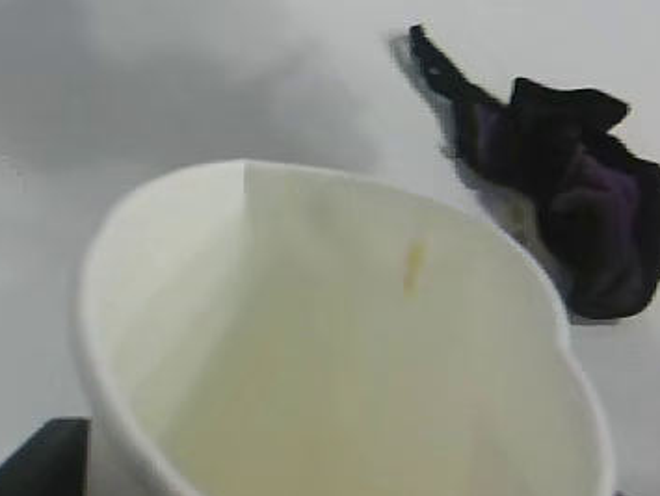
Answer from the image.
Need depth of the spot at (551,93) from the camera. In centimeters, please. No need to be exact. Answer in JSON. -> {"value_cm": 40}
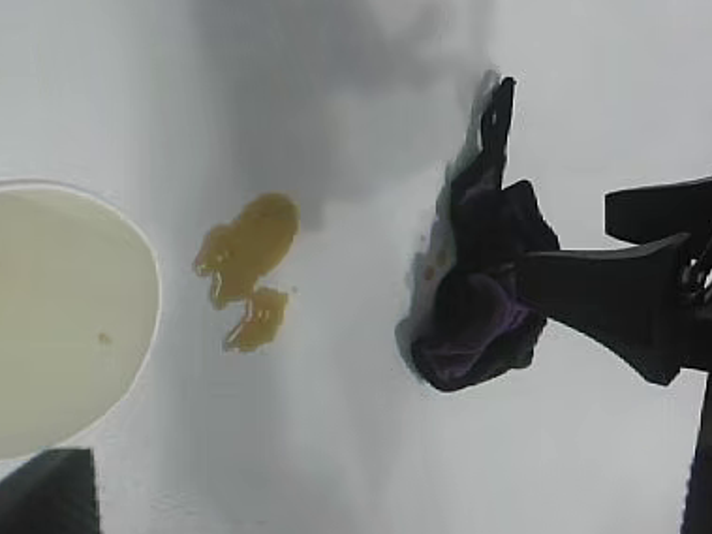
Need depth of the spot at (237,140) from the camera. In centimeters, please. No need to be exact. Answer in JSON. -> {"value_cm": 36}
